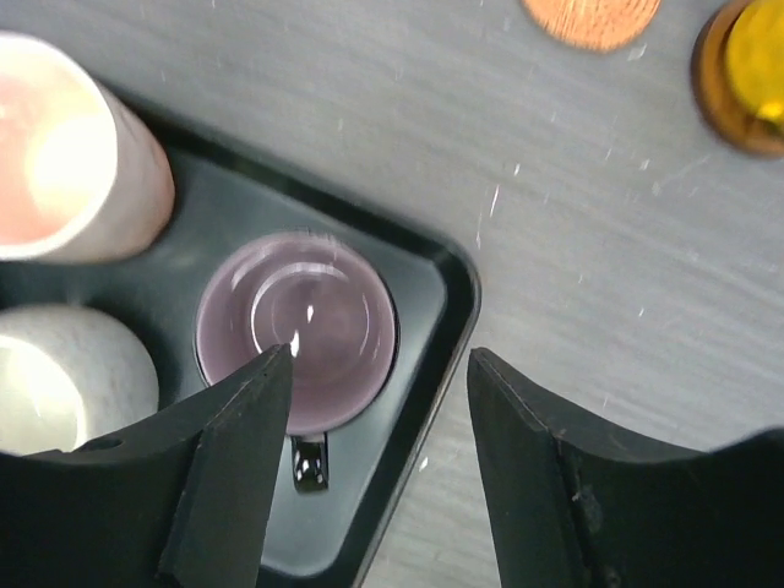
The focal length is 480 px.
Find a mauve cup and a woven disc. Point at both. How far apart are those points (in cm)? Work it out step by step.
Mauve cup: pixel (284, 300), depth ~ 22.7 cm
Woven disc: pixel (597, 25), depth ~ 30.0 cm
Difference across the image ~ 25.1 cm
Depth difference = 30.0 - 22.7 = 7.3 cm
Total distance = sqrt(difference across the image**2 + depth difference**2) = sqrt(25.1**2 + 7.3**2) = 26.1 cm
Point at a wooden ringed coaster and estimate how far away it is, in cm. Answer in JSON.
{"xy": [739, 128], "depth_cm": 30.5}
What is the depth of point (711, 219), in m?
0.317
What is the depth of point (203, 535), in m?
0.079
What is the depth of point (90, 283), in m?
0.277
